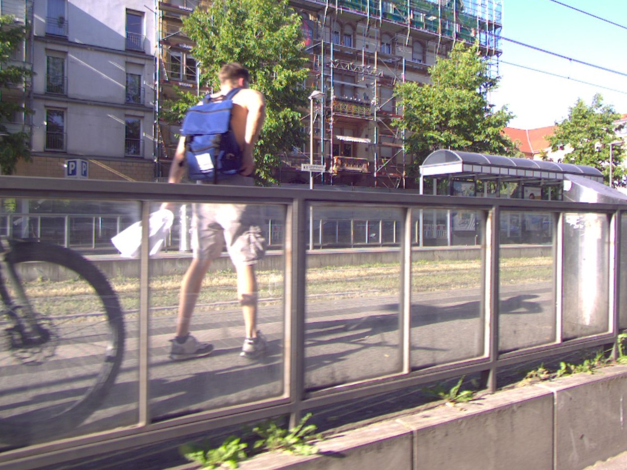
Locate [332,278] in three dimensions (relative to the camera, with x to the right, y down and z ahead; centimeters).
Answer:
(33, 77, 911)

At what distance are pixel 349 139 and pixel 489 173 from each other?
615 inches

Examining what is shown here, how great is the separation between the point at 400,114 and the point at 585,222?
96.2 feet

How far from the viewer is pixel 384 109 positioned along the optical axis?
113ft

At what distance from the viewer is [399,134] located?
104ft

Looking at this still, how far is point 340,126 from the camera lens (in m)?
33.6

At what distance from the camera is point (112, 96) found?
25.4m

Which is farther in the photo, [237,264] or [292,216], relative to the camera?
[237,264]

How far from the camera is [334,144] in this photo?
37.8 meters

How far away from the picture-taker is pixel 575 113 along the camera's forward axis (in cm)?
4145

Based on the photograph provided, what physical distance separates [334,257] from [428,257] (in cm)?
295

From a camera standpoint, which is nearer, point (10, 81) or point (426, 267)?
point (426, 267)

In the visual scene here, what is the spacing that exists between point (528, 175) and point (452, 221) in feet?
15.9

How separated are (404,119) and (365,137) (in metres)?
2.77

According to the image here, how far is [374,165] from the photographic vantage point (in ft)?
116

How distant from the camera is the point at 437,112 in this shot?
30259 mm

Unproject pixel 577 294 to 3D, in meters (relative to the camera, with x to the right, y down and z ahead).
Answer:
(1.91, 0.41, 3.72)

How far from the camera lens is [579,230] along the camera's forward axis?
3.82 m

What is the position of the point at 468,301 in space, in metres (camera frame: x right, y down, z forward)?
(1.44, 0.59, 4.73)

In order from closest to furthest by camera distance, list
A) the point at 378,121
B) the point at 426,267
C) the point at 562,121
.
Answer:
the point at 426,267
the point at 378,121
the point at 562,121

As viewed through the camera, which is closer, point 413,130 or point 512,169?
point 512,169

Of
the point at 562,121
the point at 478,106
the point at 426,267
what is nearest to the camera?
the point at 426,267

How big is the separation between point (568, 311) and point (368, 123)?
1268 inches
